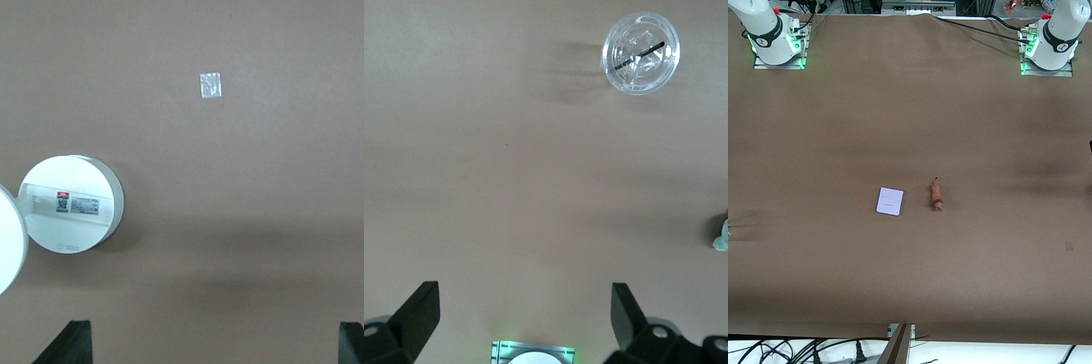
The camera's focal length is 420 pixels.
[INFO] lateral correction for the white round-based stand at <70, 204>: left
[INFO] the white round-based stand at <70, 204> along-axis distance ahead of gripper (mm): 334
